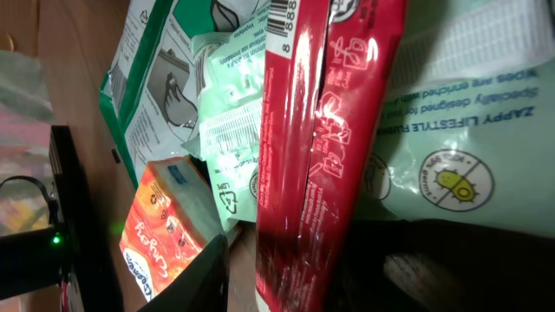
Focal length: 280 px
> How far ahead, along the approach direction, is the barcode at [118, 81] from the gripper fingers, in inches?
5.0 inches
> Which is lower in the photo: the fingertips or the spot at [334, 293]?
The spot at [334, 293]
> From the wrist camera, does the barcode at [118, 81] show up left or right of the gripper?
Left
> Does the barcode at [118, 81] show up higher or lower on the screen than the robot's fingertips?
Higher
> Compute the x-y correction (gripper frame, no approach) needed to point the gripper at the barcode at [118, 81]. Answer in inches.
4.3 inches to the left / 1.5 inches up
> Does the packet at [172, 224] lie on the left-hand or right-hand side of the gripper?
Left
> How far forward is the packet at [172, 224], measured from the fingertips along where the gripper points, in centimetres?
2.1 centimetres
